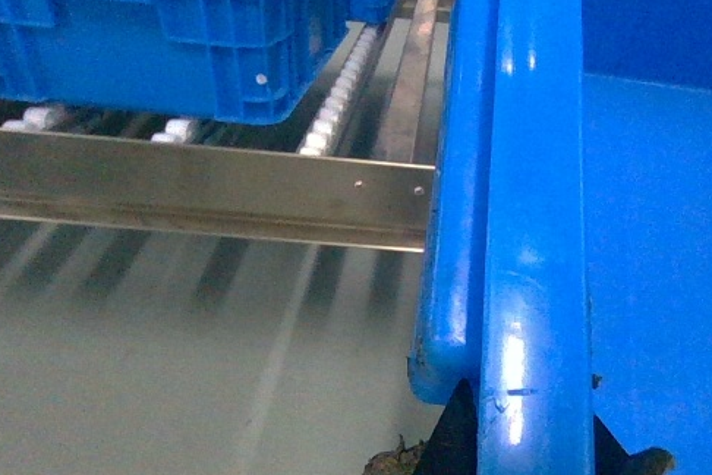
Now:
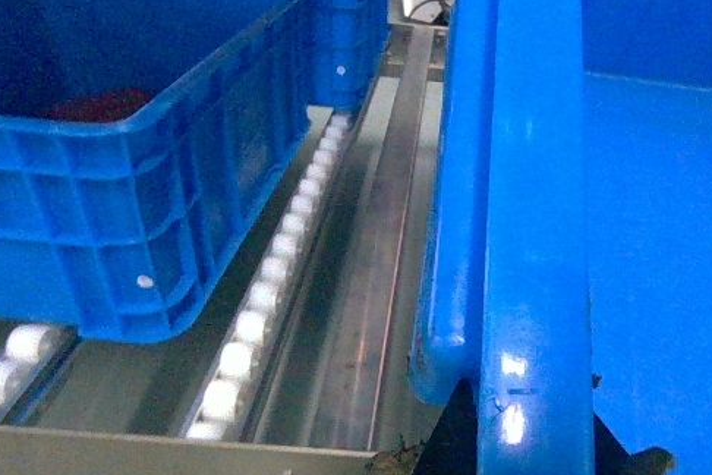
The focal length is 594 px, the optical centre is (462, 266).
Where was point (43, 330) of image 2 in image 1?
[187, 122]
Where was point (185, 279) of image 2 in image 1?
[282, 89]
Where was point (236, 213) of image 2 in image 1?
[308, 62]
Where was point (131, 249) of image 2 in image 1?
[255, 52]
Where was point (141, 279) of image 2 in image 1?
[259, 77]
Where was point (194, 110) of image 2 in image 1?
out of view
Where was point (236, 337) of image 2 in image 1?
[313, 132]
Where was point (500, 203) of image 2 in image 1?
moved
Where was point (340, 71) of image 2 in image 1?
out of view
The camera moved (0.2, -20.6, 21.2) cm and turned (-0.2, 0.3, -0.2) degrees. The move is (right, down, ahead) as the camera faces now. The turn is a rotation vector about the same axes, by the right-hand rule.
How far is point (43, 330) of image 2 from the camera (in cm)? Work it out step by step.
Same point in image 1: (187, 122)
Lens distortion: small
Corrected for the turn = (187, 122) rotated by (0.2, -0.3, 0.2) degrees = (183, 118)
Disparity in y = 118 - 330 = -212 px
Pixels from centre = 118 - 266 = -148 px
Depth = (focal length × move down - pixels from centre × move ahead) / disparity = (594 × (-20.6) - (-148) × 21.2) / (-212) = (-12236.4 - (-3137.6)) / (-212) = -9098.8 / (-212) = 42.9 cm
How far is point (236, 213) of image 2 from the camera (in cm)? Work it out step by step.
Same point in image 1: (308, 62)
Lens distortion: small
Corrected for the turn = (308, 62) rotated by (0.2, -0.3, 0.2) degrees = (305, 59)
Disparity in y = 59 - 213 = -154 px
Pixels from centre = 59 - 266 = -207 px
Depth = (focal length × move down - pixels from centre × move ahead) / disparity = (594 × (-20.6) - (-207) × 21.2) / (-154) = (-12236.4 - (-4388.4)) / (-154) = -7848 / (-154) = 51.0 cm
